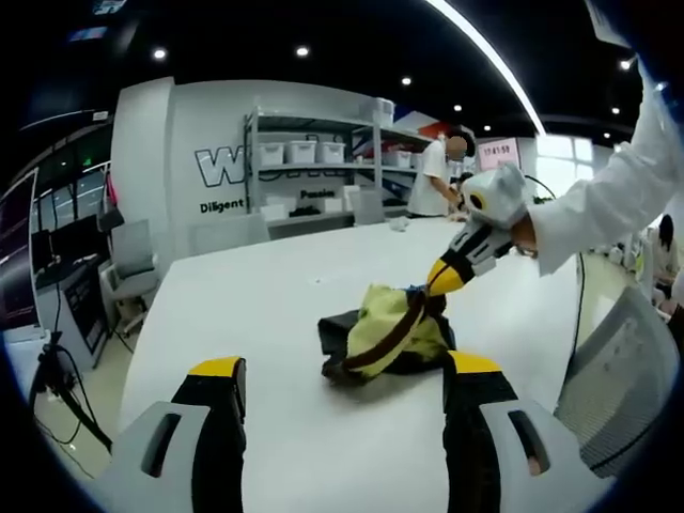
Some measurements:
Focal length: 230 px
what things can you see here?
white table, crumpled cloth, grippers, shelves, bins, chairs, people
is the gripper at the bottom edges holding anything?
no, its jaws are open and empty
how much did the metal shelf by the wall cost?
can't tell from the photo
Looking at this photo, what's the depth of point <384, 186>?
360.3 centimeters
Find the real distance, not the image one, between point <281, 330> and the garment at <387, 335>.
22.6 centimeters
